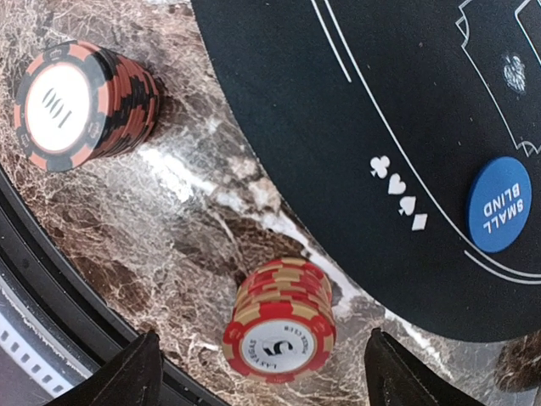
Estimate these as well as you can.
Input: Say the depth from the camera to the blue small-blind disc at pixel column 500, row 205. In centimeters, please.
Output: I'd estimate 11.3 cm.
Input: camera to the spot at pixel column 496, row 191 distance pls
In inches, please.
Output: It's about 4.4 in away.
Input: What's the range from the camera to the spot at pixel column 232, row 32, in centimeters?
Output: I'd say 9.6 cm.
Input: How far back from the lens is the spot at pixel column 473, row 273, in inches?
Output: Somewhere near 4.9 in.
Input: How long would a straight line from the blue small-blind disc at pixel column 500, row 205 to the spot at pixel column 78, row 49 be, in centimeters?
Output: Somewhere around 18.1 cm.
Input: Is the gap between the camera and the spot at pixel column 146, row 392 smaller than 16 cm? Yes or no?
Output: Yes.
